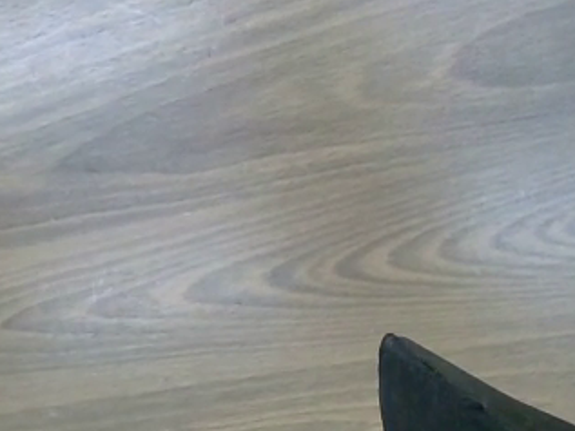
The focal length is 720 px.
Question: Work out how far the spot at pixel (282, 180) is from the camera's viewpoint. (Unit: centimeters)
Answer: 29.0 centimeters.

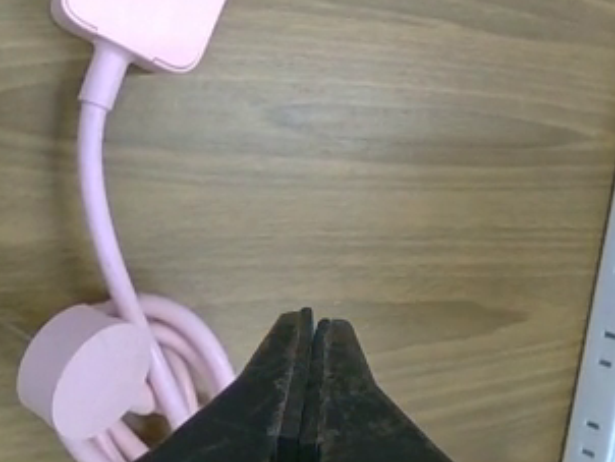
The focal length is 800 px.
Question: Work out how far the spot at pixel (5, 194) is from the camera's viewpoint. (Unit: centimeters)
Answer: 24.7 centimeters.

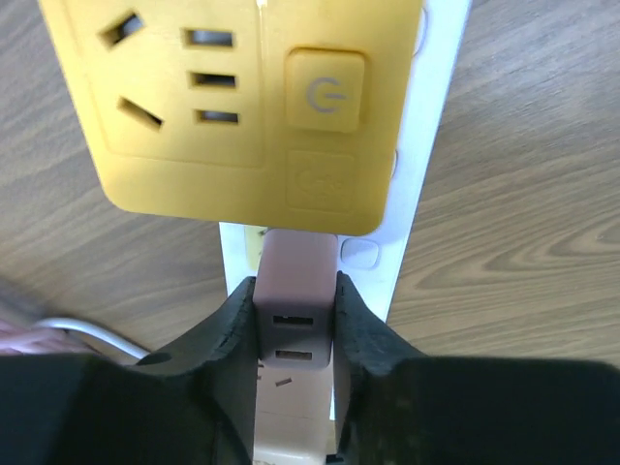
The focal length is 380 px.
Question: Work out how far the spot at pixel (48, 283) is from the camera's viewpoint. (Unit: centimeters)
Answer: 24.1 centimeters.

